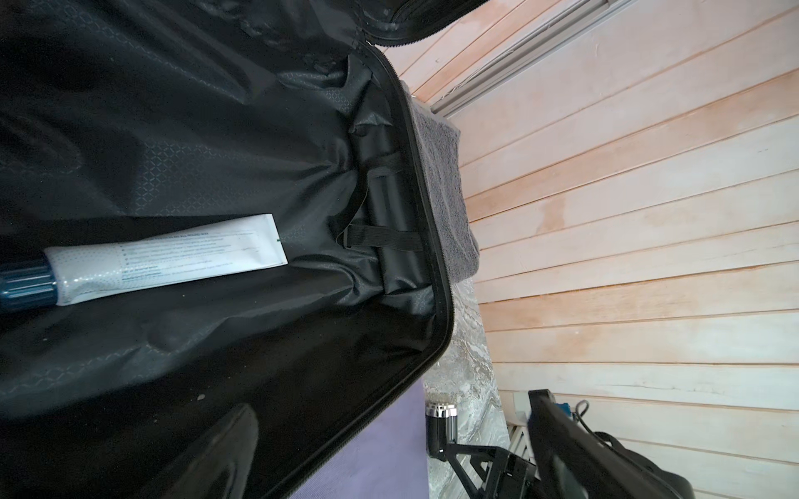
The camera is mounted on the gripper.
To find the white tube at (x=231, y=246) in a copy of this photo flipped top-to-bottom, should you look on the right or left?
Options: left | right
left
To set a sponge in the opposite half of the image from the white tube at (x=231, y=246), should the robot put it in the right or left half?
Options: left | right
right
